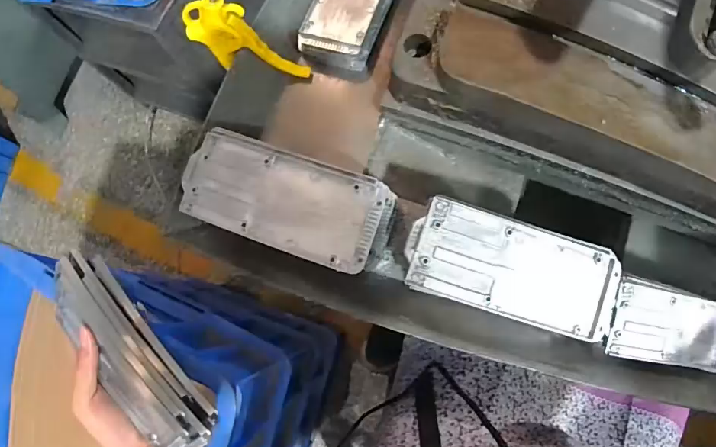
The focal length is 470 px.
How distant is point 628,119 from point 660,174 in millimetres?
60

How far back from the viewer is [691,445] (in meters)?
0.95

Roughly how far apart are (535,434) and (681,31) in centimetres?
51.1

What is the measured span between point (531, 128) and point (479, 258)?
0.12 metres

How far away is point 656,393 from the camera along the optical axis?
339 mm

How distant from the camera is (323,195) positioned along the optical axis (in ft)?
1.11

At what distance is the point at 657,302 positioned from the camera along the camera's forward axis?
1.172ft

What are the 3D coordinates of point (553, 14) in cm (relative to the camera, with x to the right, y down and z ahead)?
(15.4, -16.9, 32.8)

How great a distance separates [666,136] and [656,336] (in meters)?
0.18

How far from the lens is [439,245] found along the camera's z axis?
0.33 meters

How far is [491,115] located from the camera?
37.0 cm

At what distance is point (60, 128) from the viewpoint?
1352 mm

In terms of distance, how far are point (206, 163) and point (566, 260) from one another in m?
0.28

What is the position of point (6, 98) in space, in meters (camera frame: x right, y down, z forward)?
(-1.011, -0.327, 1.017)

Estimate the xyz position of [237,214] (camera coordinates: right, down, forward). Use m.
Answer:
(-0.091, -0.006, 0.348)

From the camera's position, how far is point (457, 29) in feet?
1.12

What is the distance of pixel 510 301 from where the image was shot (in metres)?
0.32
